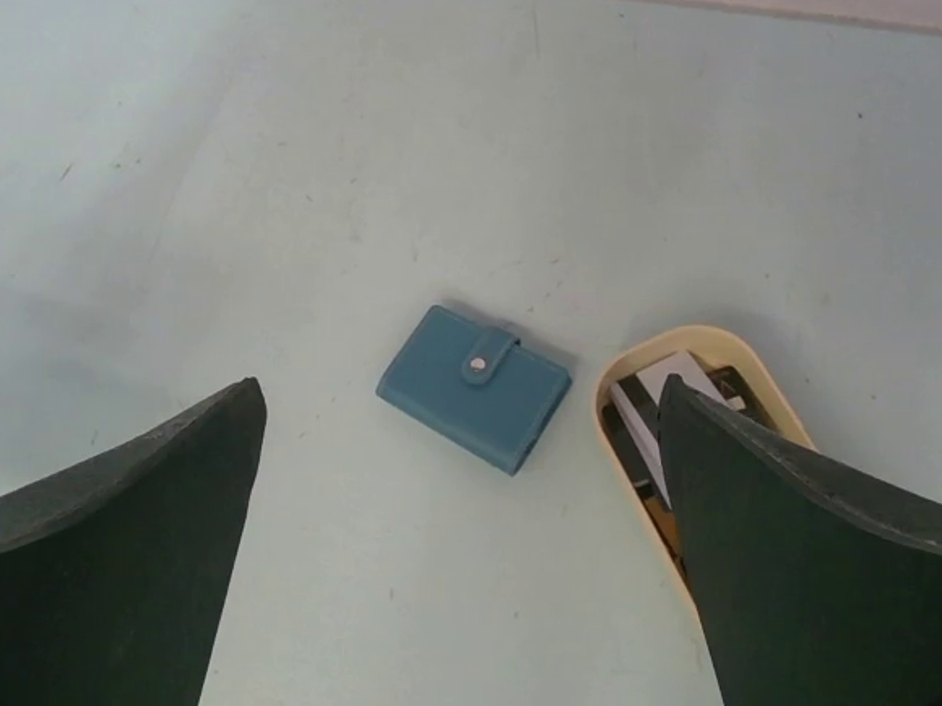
- width (the wallet): 10.5 cm
